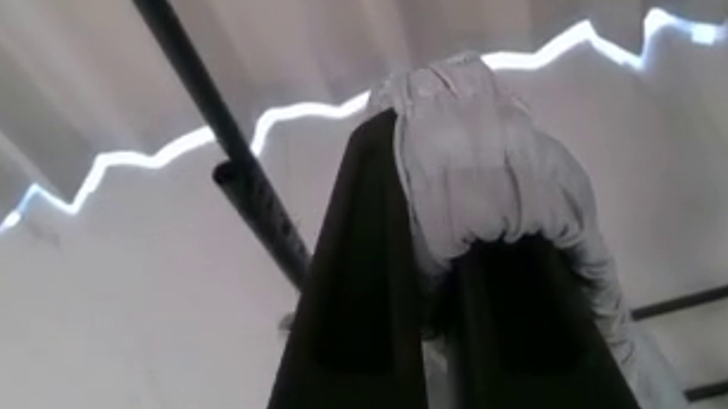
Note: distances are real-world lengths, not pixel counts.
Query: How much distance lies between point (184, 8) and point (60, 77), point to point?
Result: 0.30 metres
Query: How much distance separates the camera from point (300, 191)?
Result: 1.57 metres
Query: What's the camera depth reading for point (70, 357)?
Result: 1.48 metres
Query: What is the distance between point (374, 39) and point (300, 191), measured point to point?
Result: 0.34 metres
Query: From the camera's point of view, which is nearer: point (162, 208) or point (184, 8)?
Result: point (184, 8)
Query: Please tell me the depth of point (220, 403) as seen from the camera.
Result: 1.37 metres
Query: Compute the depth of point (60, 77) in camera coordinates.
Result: 1.45 metres
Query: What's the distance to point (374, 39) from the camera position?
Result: 1.52 metres
